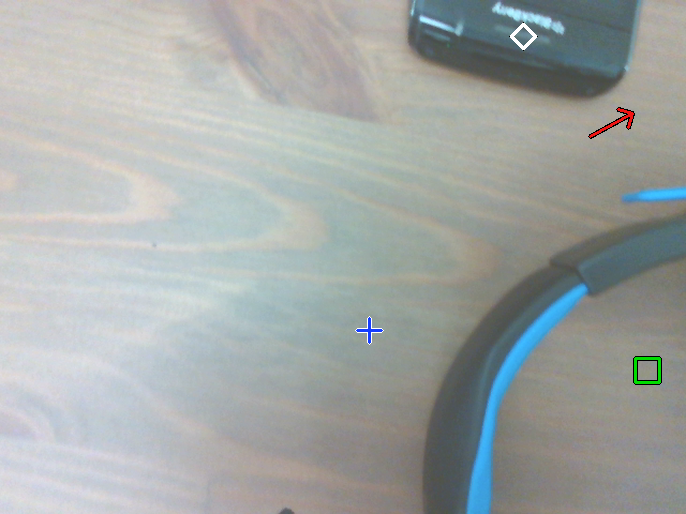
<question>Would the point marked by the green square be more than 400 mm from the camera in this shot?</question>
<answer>No.</answer>
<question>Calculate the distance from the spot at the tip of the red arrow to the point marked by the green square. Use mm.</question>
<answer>69 mm.</answer>
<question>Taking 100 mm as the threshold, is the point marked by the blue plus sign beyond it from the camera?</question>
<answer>Yes.</answer>
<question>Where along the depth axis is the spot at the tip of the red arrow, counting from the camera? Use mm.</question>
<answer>178 mm.</answer>
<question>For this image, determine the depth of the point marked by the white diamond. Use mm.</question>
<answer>167 mm.</answer>
